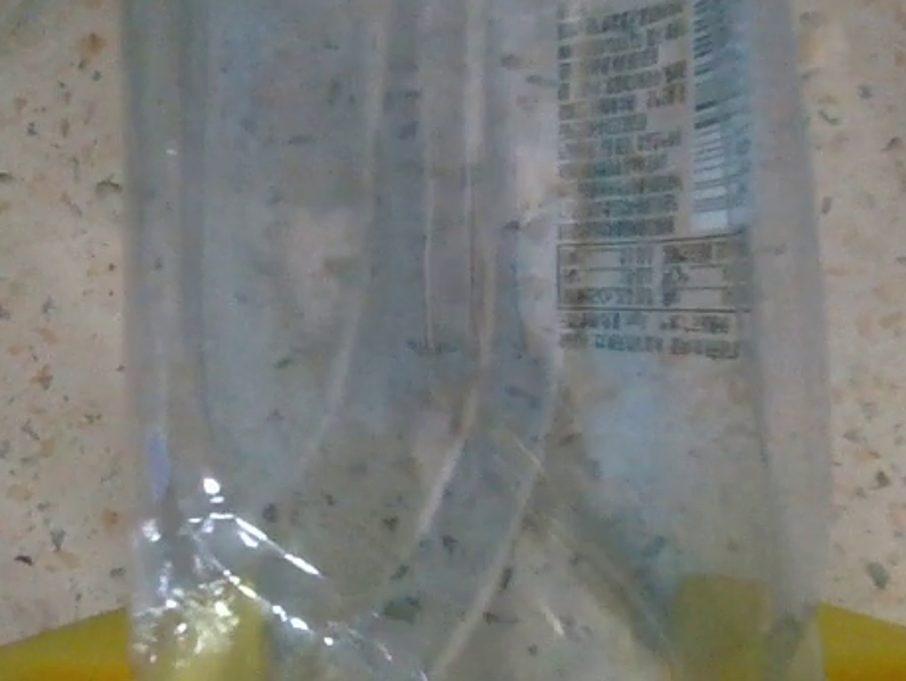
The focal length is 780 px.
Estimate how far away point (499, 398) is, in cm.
9.5
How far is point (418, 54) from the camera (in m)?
0.096
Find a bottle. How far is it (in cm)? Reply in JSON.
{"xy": [475, 315], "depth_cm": 9.5}
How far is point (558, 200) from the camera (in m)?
0.094
